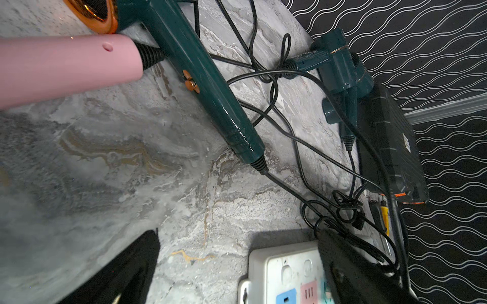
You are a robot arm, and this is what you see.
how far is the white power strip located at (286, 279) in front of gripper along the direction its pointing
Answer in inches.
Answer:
approximately 1.5 inches
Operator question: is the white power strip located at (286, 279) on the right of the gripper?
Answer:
yep
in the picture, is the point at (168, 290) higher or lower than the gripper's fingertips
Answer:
lower
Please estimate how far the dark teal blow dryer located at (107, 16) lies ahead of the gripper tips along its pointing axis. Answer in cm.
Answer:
approximately 9.0 centimeters
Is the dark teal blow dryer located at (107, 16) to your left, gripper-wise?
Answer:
yep
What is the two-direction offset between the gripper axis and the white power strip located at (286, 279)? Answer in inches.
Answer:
1.9 inches right, then 4.4 inches down
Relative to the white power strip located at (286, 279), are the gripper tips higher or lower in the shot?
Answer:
higher
